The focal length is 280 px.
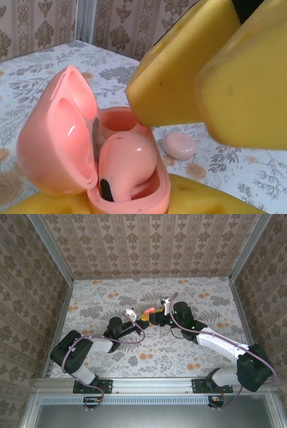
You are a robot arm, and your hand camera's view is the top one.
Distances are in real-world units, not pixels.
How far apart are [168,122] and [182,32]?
3.3 centimetres

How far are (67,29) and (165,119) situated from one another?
0.744m

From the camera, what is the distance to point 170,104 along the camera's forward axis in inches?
3.79

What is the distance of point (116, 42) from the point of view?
0.798 m

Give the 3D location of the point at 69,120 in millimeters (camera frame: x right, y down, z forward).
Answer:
(-20, 4, 73)

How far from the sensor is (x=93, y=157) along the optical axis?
0.072 m

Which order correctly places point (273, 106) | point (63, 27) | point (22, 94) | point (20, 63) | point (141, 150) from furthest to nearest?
point (63, 27) → point (20, 63) → point (22, 94) → point (141, 150) → point (273, 106)

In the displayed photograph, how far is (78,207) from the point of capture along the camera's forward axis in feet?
0.218

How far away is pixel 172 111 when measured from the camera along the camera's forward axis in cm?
9.7

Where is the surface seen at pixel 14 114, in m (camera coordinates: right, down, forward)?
(-0.199, 0.012, 0.414)

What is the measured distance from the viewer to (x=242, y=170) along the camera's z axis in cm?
40.9

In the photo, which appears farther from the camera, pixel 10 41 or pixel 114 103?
pixel 10 41

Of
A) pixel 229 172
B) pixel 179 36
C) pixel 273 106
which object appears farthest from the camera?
pixel 229 172

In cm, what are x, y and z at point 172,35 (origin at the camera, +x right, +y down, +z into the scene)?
(1.1, -2.7, 10.5)

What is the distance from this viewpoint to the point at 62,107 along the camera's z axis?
7.4cm

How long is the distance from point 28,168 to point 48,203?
0.045 feet

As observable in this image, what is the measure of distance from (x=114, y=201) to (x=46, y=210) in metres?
0.017

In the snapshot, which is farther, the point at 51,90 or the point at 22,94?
the point at 22,94

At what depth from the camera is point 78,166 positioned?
6.3 centimetres

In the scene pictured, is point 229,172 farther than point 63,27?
No

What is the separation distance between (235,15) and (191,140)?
0.317 meters

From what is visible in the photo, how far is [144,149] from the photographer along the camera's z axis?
0.229 feet

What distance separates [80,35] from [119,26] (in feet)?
0.422
